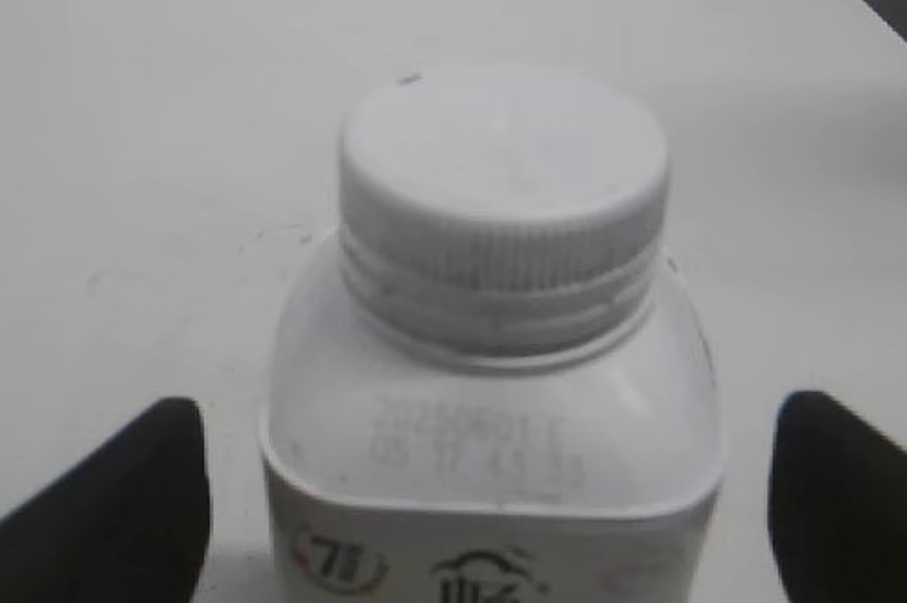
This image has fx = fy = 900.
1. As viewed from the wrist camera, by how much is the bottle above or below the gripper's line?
up by 0.6 in
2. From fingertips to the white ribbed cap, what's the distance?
1.7 in
